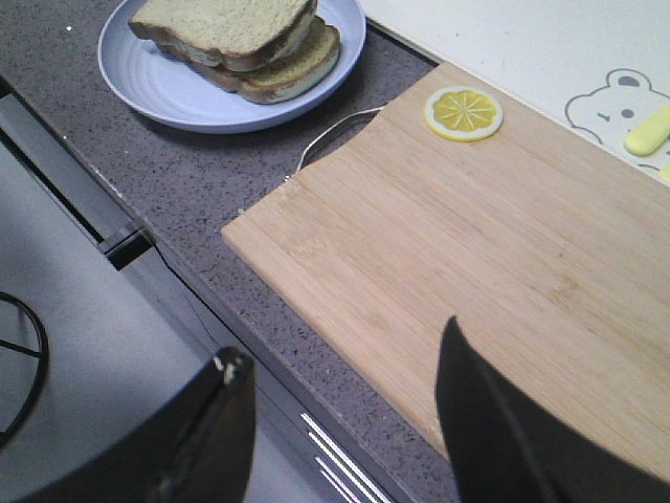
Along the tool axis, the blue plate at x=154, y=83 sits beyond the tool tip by 14.4 inches.
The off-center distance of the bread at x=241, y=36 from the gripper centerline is 3.0 inches left.
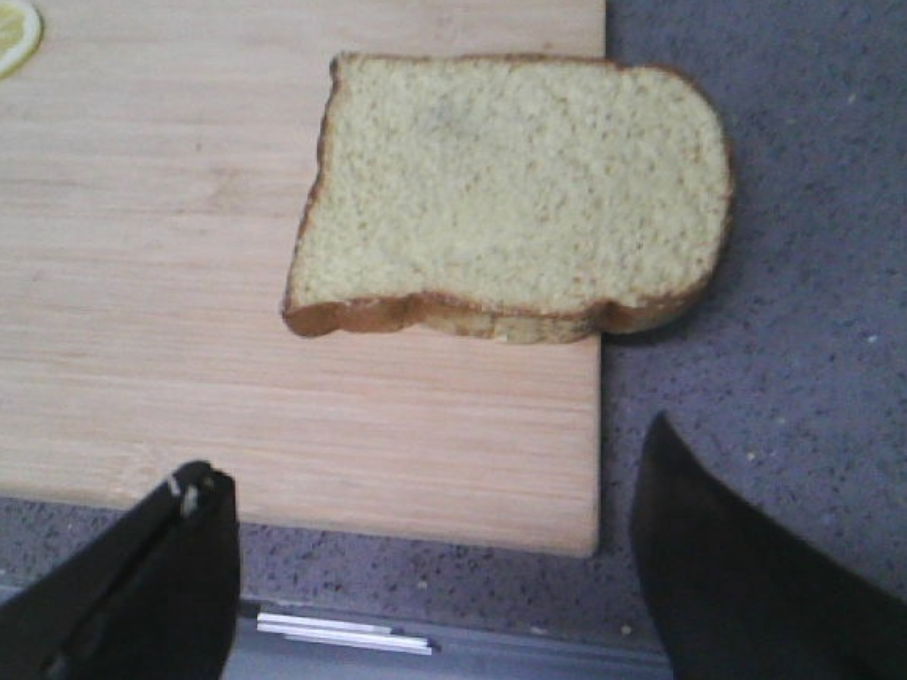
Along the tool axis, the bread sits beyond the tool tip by 6.1 inches.
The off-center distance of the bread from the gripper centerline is 1.1 inches right.
